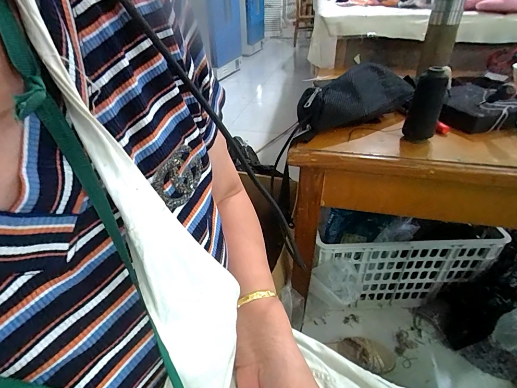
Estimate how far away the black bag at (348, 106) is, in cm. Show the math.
Endpoints: (297, 137), (413, 87)
True size ≈ 23.5 cm
Size in the image = sqrt((413 - 297)^2 + (137 - 87)^2) = 126 px
Focal length ≈ 300 px
Distance = focal length * true size / size in the image = 300 * 23.5 / 126 = 56.0 cm
